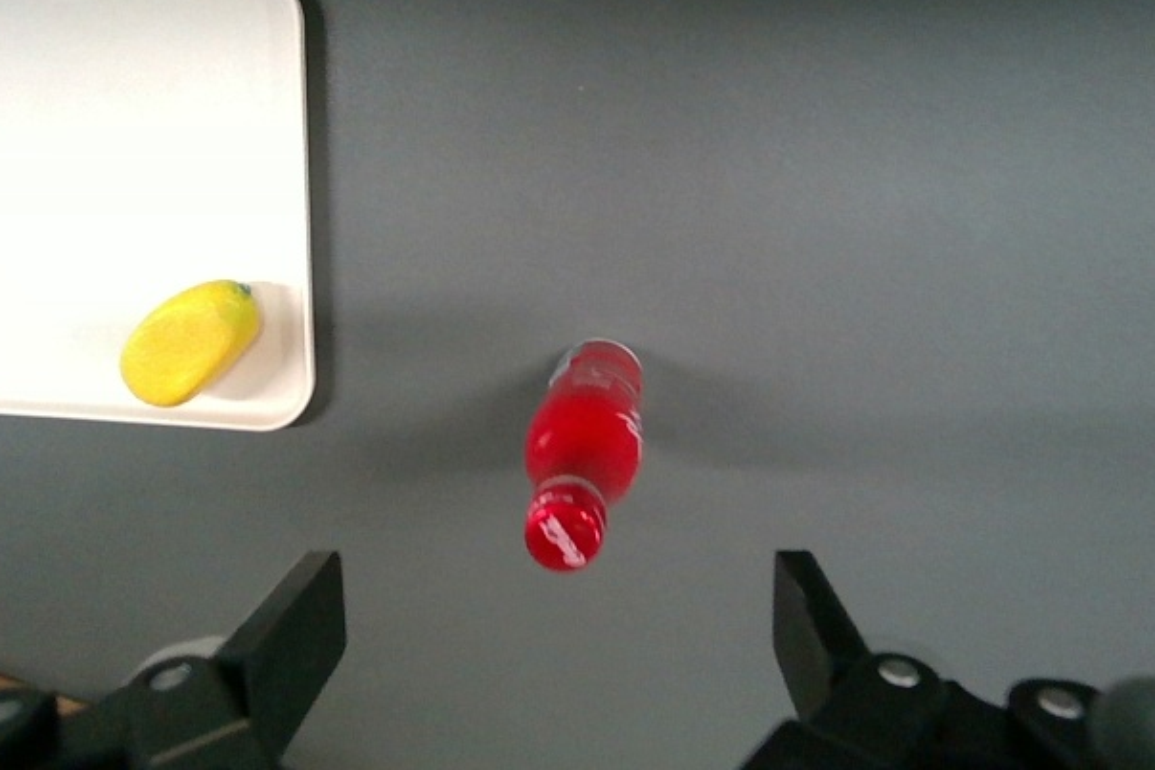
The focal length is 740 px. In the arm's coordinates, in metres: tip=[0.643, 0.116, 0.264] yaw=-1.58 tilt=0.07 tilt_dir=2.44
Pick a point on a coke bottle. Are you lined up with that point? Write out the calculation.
Coke bottle: at (585, 449)
Spot straight below the gripper: (603, 317)
Offset right in the picture ≈ -0.002 m
Offset up in the picture ≈ -0.027 m
Picture right, in the arm's axes = (cos(yaw), sin(yaw)) = (cos(-1.58), sin(-1.58)) = (-0.009, -1.000)
Picture up, in the arm's axes = (-sin(yaw), cos(yaw)) = (1.000, -0.009)
Move = offset right × picture right + offset up × picture up = -0.002 × (-0.009, -1.000) + (-0.027) × (1.000, -0.009) = (-0.027, 0.002) m
Target = tip + move = (0.643, 0.116) + (-0.027, 0.002) = (0.616, 0.118) m
Distance to move = √((-0.027)² + 0.002²) = 0.027 m
Lined up (within 0.02 m)? 0.027 ≥ 0.02, so no
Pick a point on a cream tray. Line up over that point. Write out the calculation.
Cream tray: at (131, 100)
Spot straight below the gripper: (603, 317)
Offset right in the picture ≈ -0.262 m
Offset up in the picture ≈ 0.130 m
Picture right, in the arm's axes = (cos(yaw), sin(yaw)) = (cos(-1.58), sin(-1.58)) = (-0.009, -1.000)
Picture up, in the arm's axes = (-sin(yaw), cos(yaw)) = (1.000, -0.009)
Move = offset right × picture right + offset up × picture up = -0.262 × (-0.009, -1.000) + 0.130 × (1.000, -0.009) = (0.132, 0.261) m
Target = tip + move = (0.643, 0.116) + (0.132, 0.261) = (0.775, 0.377) m
Distance to move = √(0.132² + 0.261²) = 0.292 m
Lined up before moving (within 0.02 m)? 0.292 ≥ 0.02, so no
